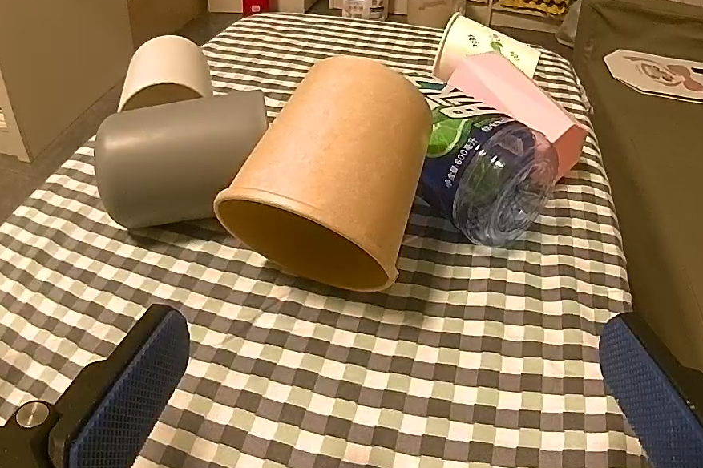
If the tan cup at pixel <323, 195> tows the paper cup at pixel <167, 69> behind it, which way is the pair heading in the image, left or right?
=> right
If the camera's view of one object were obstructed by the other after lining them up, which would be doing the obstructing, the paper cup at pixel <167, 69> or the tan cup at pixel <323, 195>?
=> the tan cup
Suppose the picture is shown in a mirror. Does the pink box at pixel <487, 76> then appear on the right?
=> no
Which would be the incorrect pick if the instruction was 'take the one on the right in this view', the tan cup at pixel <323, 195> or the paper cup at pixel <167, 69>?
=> the paper cup
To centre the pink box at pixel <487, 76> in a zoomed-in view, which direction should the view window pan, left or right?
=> right
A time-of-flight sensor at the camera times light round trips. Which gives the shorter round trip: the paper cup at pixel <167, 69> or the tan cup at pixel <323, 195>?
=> the tan cup
